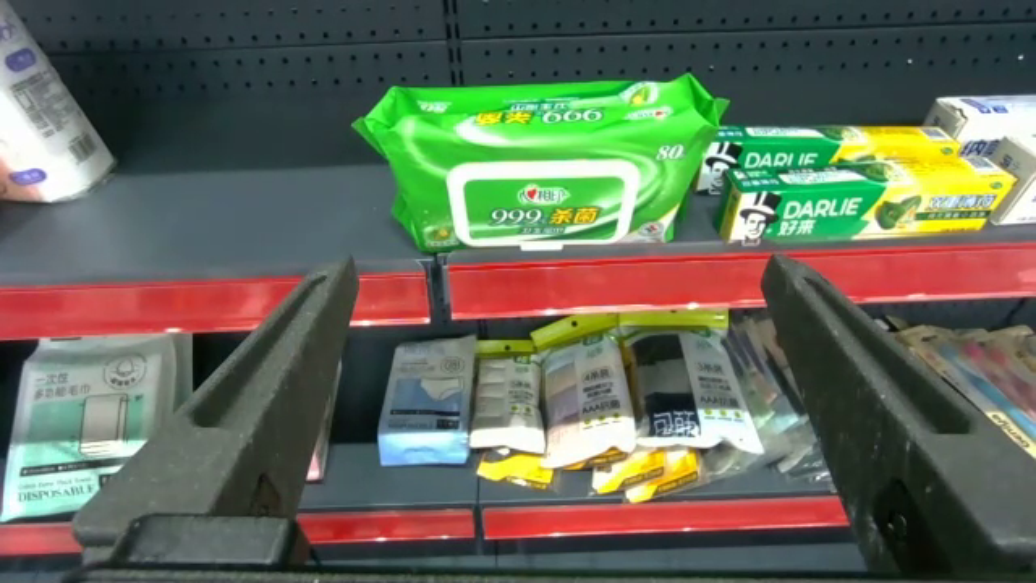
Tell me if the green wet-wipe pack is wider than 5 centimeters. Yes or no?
Yes.
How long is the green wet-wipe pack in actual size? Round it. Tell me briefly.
Maybe 18 centimeters.
